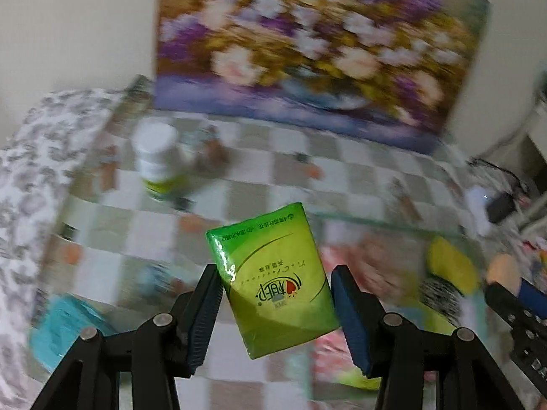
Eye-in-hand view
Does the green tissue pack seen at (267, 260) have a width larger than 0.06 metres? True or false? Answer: false
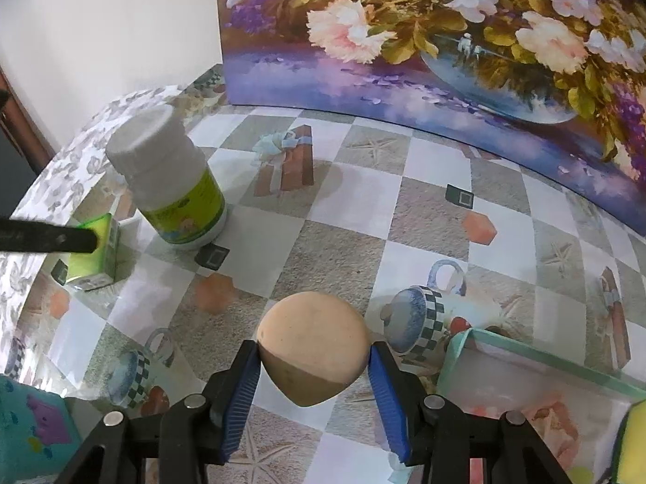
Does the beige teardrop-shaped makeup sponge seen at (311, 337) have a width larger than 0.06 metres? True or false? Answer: false
